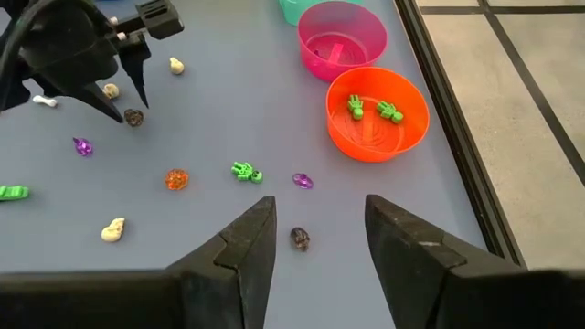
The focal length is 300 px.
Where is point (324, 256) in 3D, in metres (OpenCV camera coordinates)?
(0.033, 0.095, 0.302)

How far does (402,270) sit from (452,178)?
32.1 cm

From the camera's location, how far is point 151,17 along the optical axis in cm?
27.3

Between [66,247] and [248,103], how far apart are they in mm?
244

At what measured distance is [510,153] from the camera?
136.7 centimetres

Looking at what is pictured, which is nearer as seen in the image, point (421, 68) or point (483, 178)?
point (483, 178)

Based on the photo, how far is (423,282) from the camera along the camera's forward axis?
0.219ft

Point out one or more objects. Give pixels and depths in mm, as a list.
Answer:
- orange bowl (411, 129): 356 mm
- dark trinket (299, 239): 296 mm

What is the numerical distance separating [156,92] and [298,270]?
273 mm

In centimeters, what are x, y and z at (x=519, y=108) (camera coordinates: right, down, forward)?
(115.2, -27.4, 148.6)

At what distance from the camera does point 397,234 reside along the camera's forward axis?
3.10 inches

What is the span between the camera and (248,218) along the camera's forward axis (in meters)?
0.085

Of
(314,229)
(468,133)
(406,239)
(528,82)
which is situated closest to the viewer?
(406,239)

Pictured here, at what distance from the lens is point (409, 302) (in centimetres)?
7.4

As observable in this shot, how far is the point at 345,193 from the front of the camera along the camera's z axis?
33.4cm

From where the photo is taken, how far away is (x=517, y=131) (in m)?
1.426

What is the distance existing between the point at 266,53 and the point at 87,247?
31.4cm

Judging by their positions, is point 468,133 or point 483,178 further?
point 468,133
